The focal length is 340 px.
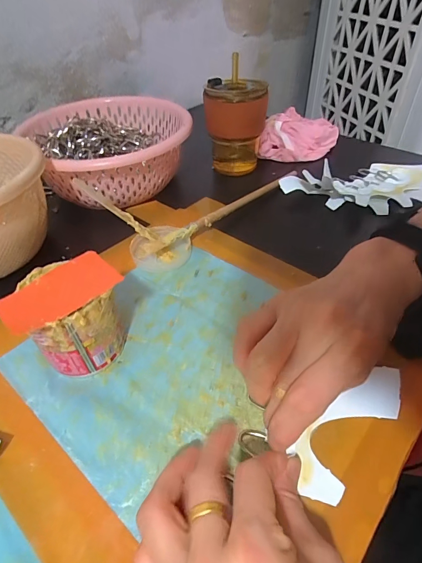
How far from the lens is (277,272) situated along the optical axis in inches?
13.91

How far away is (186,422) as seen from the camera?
0.809 ft

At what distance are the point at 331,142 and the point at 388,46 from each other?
0.861 feet

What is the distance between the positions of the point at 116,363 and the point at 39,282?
90 millimetres

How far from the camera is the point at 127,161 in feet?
1.247

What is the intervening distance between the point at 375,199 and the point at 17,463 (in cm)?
44.9

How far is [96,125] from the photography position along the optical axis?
518 millimetres

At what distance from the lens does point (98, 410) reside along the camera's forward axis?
25.5cm

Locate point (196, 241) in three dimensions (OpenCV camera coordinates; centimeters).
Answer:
(-1.7, -4.7, 40.0)

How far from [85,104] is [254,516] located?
550mm

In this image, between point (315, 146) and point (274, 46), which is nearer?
point (315, 146)

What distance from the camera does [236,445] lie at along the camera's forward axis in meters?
0.234

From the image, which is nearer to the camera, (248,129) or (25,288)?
(25,288)

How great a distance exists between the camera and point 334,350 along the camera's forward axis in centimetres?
18.9

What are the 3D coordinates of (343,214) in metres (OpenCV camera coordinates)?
(0.166, -0.085, 0.427)

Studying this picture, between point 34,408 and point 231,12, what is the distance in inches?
30.50

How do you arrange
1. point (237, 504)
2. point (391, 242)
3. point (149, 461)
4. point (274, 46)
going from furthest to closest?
point (274, 46), point (391, 242), point (149, 461), point (237, 504)

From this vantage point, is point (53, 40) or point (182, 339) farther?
point (53, 40)

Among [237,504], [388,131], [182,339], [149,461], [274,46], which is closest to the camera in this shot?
[237,504]

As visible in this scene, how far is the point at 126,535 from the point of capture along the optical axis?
7.91 inches

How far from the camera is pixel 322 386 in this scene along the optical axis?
18.4 centimetres

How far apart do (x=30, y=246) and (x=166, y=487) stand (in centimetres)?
27.9

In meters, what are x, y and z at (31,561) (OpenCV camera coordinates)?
(-0.101, 0.159, 0.193)
